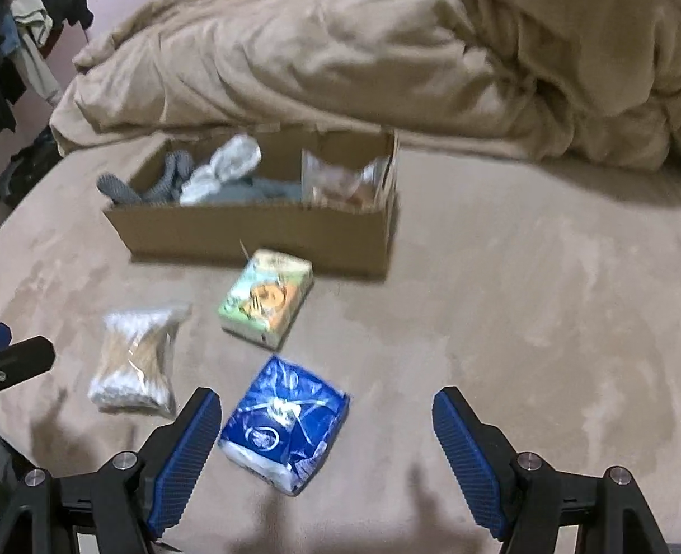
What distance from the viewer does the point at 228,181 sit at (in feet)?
0.93

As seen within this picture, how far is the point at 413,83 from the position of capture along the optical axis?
1.146ft

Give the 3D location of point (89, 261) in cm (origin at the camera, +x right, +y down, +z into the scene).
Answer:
(-27.7, -2.2, 30.9)

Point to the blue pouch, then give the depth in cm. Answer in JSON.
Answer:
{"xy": [285, 429], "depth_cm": 18.4}

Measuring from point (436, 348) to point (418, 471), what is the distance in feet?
0.28

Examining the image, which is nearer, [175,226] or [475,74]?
[175,226]

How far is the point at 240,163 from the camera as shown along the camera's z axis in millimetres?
279

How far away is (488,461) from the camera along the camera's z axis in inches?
2.87

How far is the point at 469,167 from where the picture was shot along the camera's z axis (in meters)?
0.38

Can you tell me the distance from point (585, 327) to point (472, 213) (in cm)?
15.4

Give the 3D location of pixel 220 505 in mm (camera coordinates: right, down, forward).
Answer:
(-75, 143, 173)

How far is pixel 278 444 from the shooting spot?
0.588 ft

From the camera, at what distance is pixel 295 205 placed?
0.727 feet

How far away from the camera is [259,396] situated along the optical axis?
19.6 centimetres

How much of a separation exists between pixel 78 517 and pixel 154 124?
61.7 cm

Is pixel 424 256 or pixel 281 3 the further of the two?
pixel 281 3

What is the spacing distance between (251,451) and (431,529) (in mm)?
118

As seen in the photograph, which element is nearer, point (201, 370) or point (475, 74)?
point (201, 370)
